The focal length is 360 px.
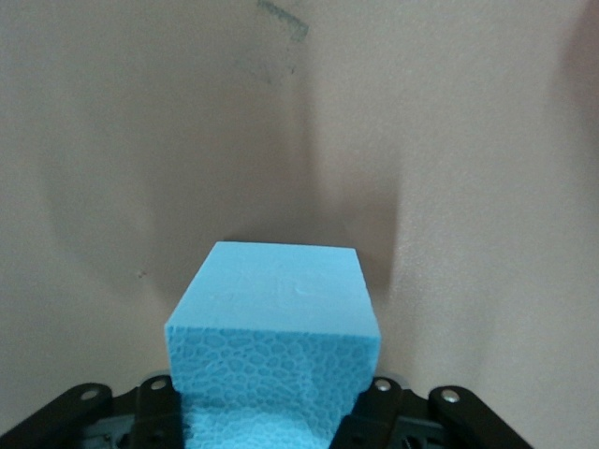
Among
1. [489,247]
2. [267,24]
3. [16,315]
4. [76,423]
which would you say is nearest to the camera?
[76,423]

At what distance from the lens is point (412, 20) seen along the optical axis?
0.123m

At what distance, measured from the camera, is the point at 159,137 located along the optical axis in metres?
0.141

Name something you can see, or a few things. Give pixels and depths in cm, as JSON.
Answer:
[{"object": "light blue block", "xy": [276, 318], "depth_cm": 10.2}]

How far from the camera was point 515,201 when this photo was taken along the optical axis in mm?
142

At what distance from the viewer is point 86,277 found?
16.3 cm

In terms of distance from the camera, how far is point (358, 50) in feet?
0.418

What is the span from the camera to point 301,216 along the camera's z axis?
14.9 cm

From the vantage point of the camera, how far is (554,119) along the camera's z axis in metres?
0.131

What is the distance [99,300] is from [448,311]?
159 mm

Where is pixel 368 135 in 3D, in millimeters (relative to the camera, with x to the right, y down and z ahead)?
(25, -35, 137)

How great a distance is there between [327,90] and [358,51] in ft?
0.055

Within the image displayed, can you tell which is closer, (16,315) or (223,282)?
(223,282)

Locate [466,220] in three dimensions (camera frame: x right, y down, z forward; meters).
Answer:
(0.066, -0.003, 0.146)

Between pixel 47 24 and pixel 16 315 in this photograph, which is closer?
pixel 47 24

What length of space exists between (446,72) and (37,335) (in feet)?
0.706

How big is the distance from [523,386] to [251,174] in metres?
0.161

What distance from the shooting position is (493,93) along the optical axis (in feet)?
0.425
